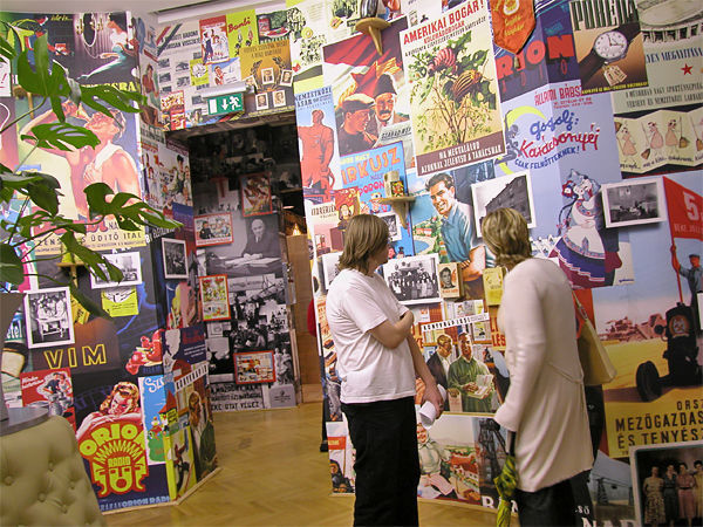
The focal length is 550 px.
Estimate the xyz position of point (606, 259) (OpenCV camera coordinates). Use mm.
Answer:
(1351, -22, 2928)

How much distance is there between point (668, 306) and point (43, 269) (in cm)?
432

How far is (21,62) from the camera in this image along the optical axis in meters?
1.77

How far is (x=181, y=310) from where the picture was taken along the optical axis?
481cm

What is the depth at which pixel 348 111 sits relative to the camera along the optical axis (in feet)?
13.4

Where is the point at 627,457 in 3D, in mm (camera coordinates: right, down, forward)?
(1441, 1013, 2885)

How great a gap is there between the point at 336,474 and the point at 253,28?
13.4ft

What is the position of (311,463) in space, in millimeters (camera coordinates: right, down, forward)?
(-365, 1805, 4988)

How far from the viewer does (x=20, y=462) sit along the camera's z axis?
5.82ft

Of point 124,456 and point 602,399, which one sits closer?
point 602,399

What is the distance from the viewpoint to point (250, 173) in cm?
771

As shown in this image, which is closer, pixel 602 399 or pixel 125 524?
pixel 602 399

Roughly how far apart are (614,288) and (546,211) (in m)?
0.54

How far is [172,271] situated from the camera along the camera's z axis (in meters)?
4.74

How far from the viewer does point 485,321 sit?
346 centimetres

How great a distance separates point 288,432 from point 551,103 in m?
4.62

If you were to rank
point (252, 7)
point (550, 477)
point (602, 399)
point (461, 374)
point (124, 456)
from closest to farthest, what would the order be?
point (550, 477) < point (602, 399) < point (461, 374) < point (124, 456) < point (252, 7)

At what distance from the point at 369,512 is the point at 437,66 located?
107 inches

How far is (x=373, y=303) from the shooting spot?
2266 millimetres

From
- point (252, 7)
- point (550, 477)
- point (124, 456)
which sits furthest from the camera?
point (252, 7)

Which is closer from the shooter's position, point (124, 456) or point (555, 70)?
point (555, 70)

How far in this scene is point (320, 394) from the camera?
795 cm

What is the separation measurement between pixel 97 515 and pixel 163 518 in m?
2.25
